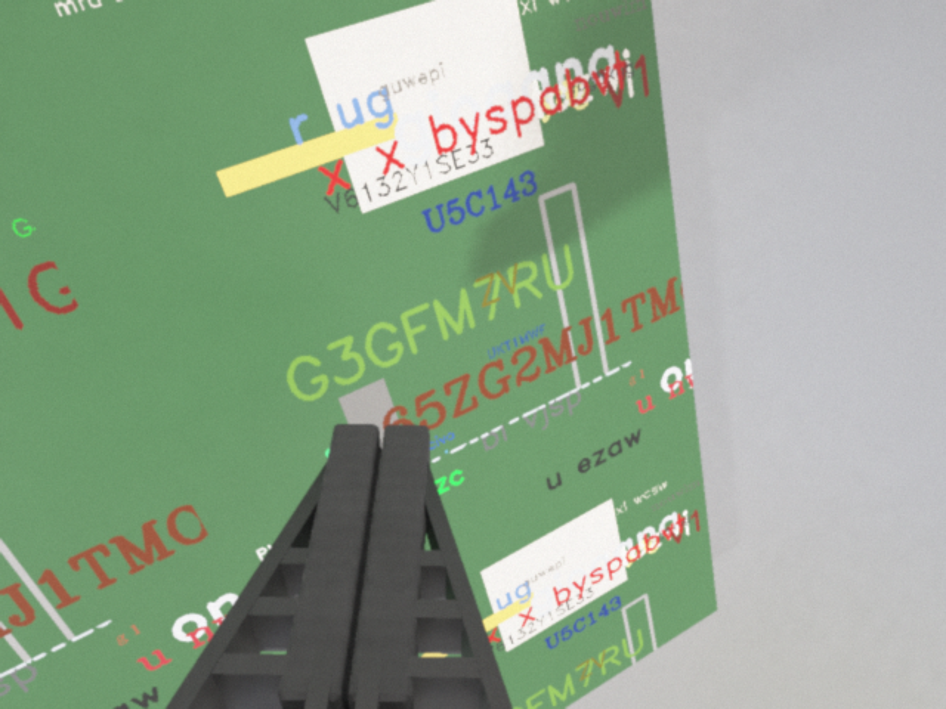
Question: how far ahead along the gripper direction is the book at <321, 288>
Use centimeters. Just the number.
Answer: 2.3

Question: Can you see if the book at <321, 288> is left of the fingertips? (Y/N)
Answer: Y.

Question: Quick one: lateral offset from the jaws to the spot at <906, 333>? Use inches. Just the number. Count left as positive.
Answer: -4.8

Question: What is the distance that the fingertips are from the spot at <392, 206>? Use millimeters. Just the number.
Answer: 35

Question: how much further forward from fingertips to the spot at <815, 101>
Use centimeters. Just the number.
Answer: 8.1

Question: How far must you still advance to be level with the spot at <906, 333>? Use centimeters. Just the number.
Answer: 8.3

